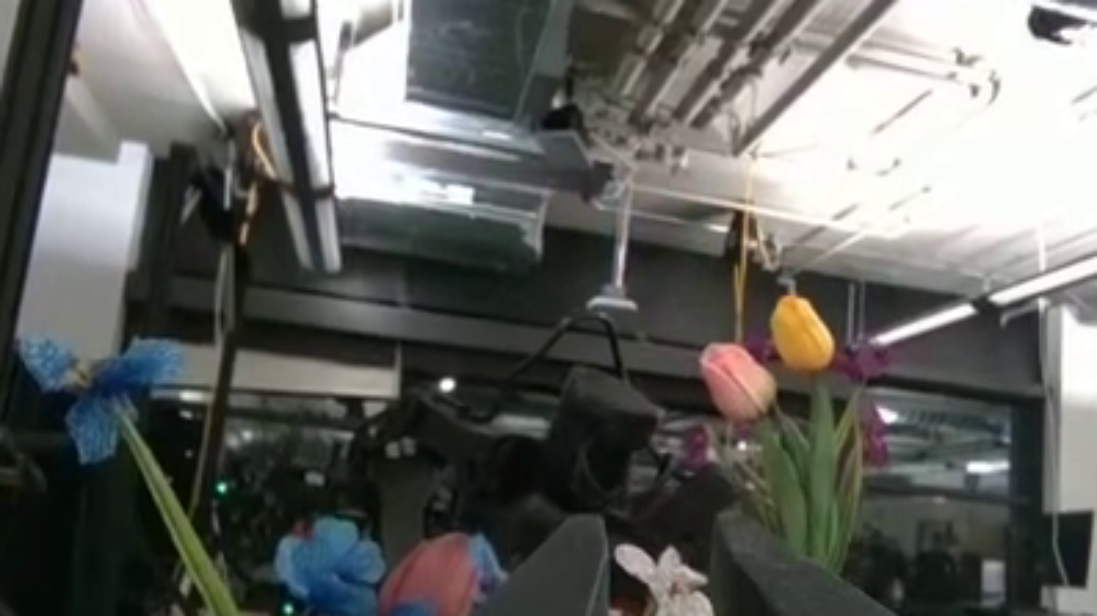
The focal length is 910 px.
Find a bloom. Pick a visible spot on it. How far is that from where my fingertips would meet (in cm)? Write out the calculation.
Where the fingertips would meet: pixel (682, 561), depth ≈ 10.9 cm
Bloom: pixel (117, 377), depth ≈ 20.9 cm
Forward = object depth - fingertip depth = 20.9 - 10.9 = 10.0 cm
Right of the fingertips ≈ -12.2 cm
Down from the fingertips ≈ -2.6 cm
Straight-line distance = sqrt(forward^2 + right^2 + down^2) = sqrt(10.0^2 + (-12.2)^2 + (-2.6)^2) = 16.0 cm
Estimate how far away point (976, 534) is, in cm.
501.6
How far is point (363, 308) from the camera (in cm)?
493.6
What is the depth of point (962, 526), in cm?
501.7
